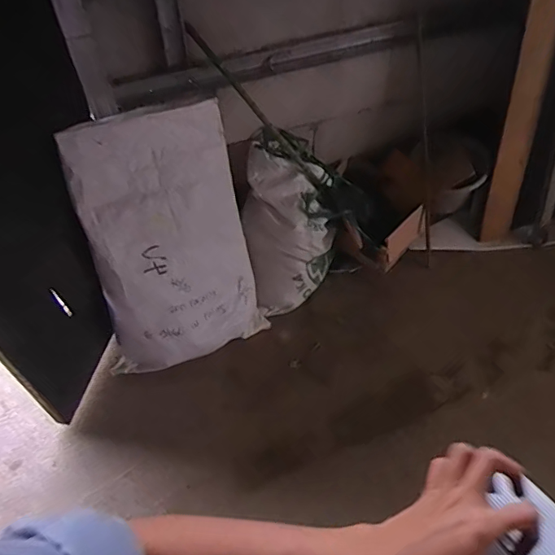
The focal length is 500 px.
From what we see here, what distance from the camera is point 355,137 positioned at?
1.730m

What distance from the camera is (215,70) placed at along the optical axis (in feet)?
4.622

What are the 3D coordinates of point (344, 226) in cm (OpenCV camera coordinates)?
(20.3, -15.4, 149.8)

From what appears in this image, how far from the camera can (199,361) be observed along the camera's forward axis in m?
1.520

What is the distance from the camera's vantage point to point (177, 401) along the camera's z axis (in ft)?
4.828

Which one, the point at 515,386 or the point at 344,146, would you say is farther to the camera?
the point at 344,146

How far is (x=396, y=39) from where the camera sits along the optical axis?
1.576 metres

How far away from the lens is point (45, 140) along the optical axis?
1084mm

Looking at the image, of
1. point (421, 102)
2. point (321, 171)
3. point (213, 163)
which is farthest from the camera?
point (421, 102)

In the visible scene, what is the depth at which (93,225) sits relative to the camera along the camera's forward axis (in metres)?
1.263

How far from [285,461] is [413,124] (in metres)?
1.224

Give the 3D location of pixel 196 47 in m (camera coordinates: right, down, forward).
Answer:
(-0.222, -0.631, 1.359)

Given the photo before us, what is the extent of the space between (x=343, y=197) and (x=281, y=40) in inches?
20.17

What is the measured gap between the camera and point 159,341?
4.734 ft

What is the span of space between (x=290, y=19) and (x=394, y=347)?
1.005 meters

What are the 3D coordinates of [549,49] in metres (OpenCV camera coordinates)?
(0.800, -0.671, 1.455)

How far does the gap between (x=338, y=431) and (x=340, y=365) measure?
0.623 feet

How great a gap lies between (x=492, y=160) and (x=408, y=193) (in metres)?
0.291

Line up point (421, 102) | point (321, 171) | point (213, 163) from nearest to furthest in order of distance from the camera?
1. point (213, 163)
2. point (321, 171)
3. point (421, 102)

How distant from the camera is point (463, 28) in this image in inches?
62.07

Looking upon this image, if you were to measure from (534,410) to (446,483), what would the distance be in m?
1.160

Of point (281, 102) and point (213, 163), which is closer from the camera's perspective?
point (213, 163)

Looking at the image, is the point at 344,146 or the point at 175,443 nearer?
the point at 175,443
